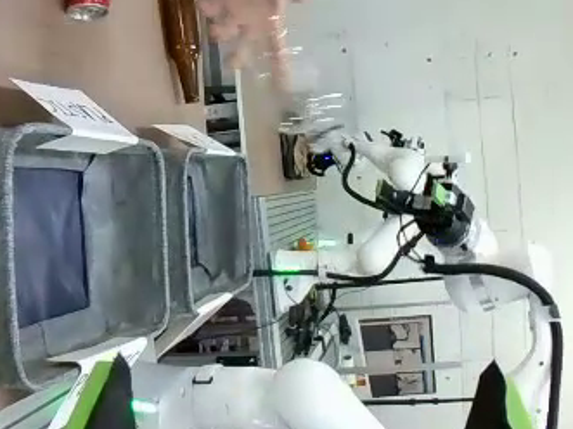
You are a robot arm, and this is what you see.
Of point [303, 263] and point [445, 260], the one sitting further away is point [303, 263].
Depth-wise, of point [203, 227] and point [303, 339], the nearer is point [203, 227].
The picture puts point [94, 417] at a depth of 11 centimeters.
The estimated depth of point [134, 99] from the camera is 88 centimeters.
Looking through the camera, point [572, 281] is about 326 centimeters away.
